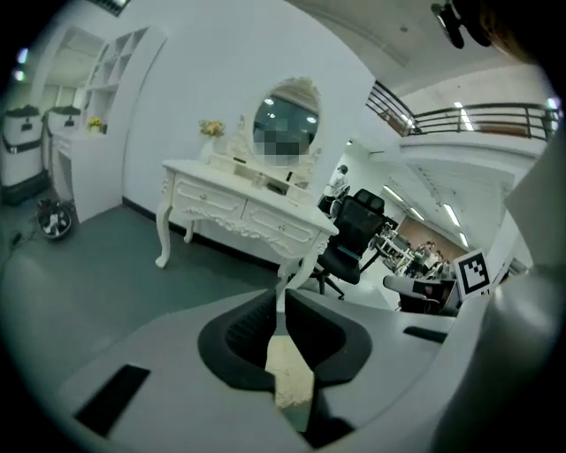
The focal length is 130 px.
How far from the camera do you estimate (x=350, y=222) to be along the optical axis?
1441mm

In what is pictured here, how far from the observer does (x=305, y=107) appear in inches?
31.91

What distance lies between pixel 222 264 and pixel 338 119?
1.59m

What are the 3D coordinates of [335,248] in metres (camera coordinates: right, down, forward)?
(0.567, 0.253, 1.384)

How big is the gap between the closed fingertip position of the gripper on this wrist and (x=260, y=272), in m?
1.26

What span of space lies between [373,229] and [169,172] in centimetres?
185.9

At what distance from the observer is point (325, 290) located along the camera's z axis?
1480 mm

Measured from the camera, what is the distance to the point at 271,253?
130.8 centimetres

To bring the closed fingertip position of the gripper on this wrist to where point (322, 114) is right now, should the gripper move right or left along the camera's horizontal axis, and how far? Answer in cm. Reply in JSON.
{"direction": "right", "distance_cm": 28.8}

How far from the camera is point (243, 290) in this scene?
1.01 metres

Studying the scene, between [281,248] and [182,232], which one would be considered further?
[182,232]

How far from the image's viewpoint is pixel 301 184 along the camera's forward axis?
96.6 cm

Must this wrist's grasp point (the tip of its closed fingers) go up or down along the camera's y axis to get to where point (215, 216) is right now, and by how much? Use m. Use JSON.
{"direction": "up", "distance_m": 0.099}

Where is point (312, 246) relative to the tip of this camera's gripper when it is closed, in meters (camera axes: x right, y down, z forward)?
(0.162, 0.072, 0.650)

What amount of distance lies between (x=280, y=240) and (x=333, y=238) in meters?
0.96

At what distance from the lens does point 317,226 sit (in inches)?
27.51

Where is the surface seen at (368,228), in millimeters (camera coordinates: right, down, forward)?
(973, 44, 1382)

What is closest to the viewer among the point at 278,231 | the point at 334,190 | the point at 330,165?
the point at 278,231

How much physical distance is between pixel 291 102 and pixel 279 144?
1.153 ft

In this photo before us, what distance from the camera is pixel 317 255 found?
789 millimetres

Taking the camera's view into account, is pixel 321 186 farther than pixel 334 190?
No

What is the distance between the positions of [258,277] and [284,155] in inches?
42.53

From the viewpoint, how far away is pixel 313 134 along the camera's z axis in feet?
2.91

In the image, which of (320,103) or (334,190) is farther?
(334,190)

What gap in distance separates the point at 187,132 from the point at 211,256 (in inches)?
43.54

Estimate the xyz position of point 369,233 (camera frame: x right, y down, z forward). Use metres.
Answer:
(0.981, 0.094, 1.375)

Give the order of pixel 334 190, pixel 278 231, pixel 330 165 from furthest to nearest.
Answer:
pixel 334 190 → pixel 330 165 → pixel 278 231
